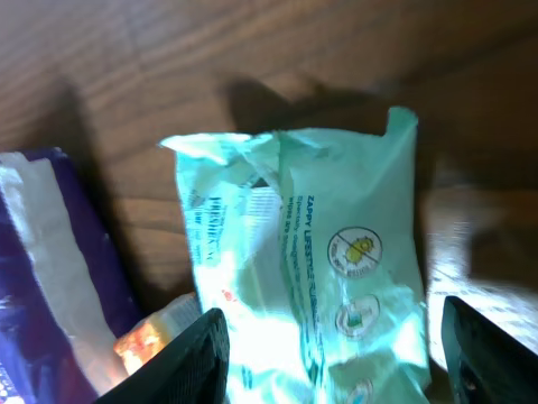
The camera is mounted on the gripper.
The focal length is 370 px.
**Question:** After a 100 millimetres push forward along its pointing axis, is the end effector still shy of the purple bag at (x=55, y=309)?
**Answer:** no

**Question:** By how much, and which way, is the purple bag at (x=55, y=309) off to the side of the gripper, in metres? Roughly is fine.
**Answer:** 0.12 metres to the left

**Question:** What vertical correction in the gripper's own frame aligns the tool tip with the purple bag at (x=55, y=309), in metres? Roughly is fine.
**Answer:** 0.04 metres down

